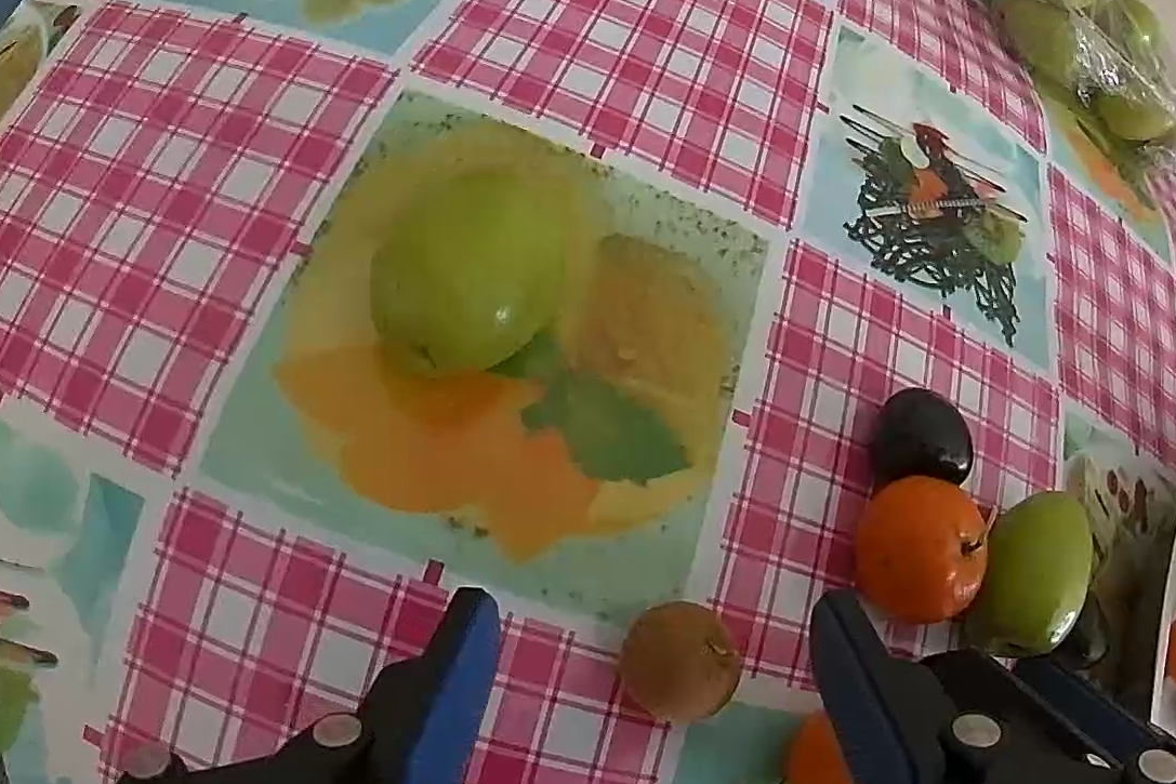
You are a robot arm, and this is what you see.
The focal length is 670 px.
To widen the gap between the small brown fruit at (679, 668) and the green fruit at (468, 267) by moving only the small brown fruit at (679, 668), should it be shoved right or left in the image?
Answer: right
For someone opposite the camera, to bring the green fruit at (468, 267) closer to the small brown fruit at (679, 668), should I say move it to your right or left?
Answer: left
